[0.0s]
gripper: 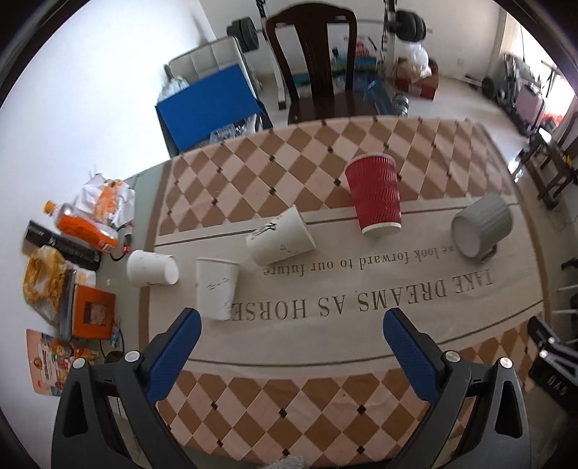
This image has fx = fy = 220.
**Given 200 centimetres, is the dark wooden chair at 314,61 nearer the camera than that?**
yes

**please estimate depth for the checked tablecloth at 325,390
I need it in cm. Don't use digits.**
twenty-eight centimetres

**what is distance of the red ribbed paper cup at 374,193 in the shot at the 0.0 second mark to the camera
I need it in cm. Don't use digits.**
thirty centimetres

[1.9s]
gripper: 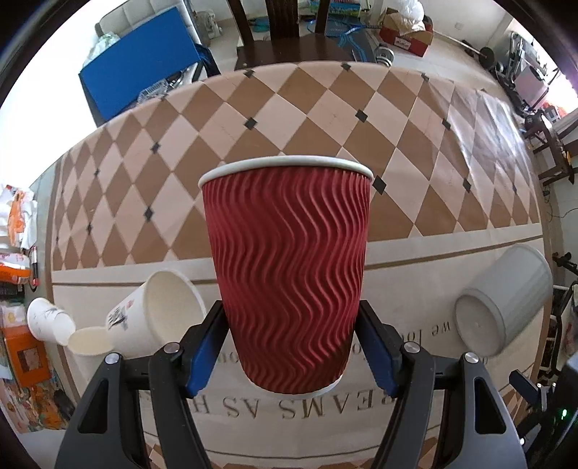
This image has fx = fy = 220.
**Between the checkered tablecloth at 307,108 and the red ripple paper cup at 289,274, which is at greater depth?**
the checkered tablecloth

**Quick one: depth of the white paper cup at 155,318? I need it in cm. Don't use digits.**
thirteen centimetres

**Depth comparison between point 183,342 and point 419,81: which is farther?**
point 419,81

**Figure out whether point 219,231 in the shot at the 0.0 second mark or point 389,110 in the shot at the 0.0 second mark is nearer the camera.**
point 219,231 in the shot at the 0.0 second mark

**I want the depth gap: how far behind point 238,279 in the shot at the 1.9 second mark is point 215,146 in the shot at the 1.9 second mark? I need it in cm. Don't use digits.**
thirteen centimetres

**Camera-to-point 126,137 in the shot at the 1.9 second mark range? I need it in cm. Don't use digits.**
twenty-two centimetres

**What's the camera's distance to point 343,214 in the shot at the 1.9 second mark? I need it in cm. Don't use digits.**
eight centimetres

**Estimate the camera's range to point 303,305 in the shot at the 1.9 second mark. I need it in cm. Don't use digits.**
eight centimetres

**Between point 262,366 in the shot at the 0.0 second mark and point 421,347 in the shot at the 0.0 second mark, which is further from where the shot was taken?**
point 262,366 in the shot at the 0.0 second mark

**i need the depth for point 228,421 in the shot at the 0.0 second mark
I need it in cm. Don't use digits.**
twenty-eight centimetres

